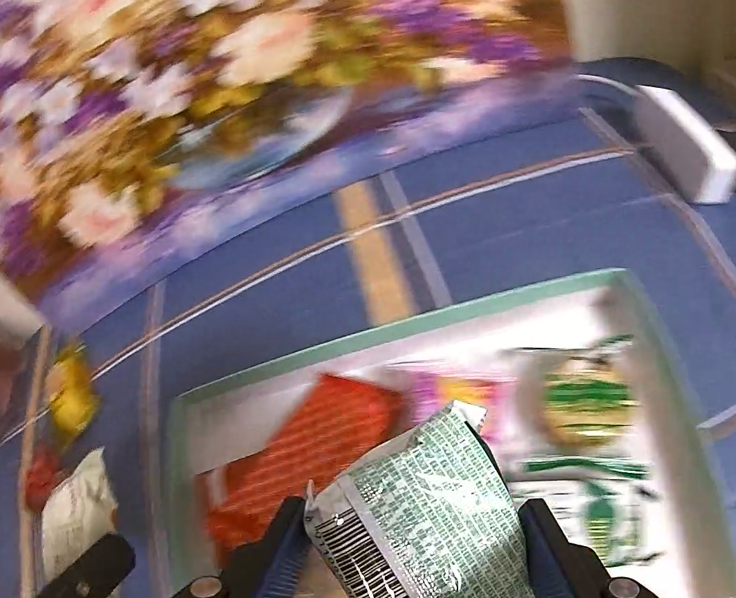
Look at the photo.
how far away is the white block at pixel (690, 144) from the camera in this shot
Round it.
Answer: From where the picture was taken, the white block at pixel (690, 144) is about 24 cm away.
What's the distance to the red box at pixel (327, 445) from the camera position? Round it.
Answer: The photo places the red box at pixel (327, 445) at a depth of 21 cm.
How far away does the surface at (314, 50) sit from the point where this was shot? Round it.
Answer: Along the camera's viewing axis, the surface at (314, 50) is 29 cm out.
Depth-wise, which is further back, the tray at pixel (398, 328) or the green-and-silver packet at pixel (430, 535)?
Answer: Depth comparison of the tray at pixel (398, 328) and the green-and-silver packet at pixel (430, 535): the farther is the tray.
